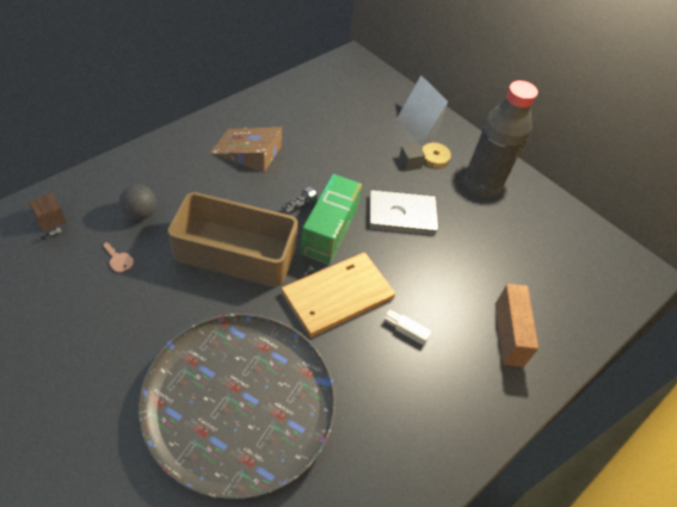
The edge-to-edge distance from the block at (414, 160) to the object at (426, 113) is 0.026 meters.
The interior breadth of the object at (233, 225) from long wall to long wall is 0.061 meters.
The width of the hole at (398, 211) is 0.021 meters.
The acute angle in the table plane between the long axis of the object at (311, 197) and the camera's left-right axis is 38°.
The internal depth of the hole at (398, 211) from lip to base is 0.007 meters.
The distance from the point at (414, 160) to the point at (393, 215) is 0.093 meters.
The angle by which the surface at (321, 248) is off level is 90°.
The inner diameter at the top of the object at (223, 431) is 0.183 meters.
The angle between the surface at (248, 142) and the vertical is 66°.
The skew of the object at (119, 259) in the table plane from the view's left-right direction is 47°.
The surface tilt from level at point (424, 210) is 0°.
